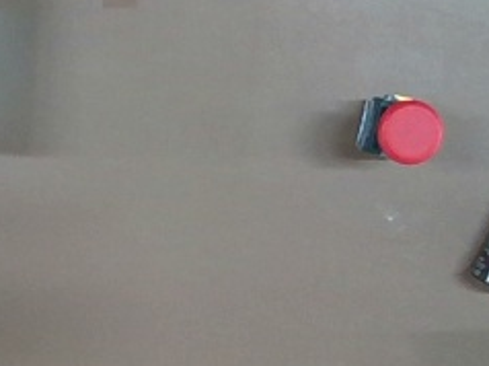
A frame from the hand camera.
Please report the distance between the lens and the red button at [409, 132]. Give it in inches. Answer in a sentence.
The camera is separated from the red button at [409, 132] by 18.5 inches.
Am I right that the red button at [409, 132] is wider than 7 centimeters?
no
